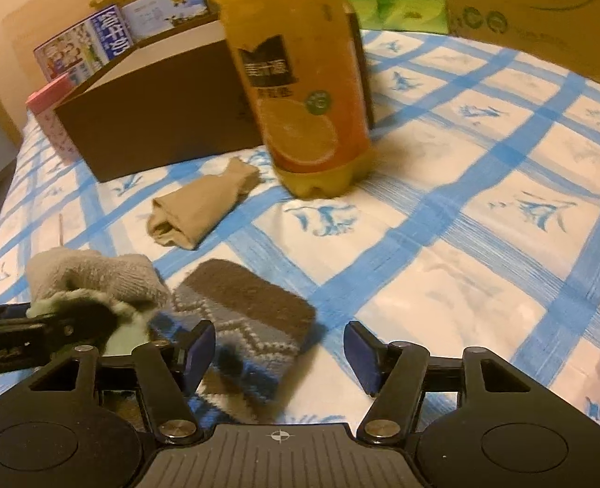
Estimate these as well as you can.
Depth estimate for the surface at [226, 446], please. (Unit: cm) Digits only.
5.6
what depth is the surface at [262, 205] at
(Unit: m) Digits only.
0.286
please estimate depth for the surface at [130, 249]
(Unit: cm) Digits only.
28.4
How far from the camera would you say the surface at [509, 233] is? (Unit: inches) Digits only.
8.0
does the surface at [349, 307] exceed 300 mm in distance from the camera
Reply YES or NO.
NO
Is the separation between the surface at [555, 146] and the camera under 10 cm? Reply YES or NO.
NO
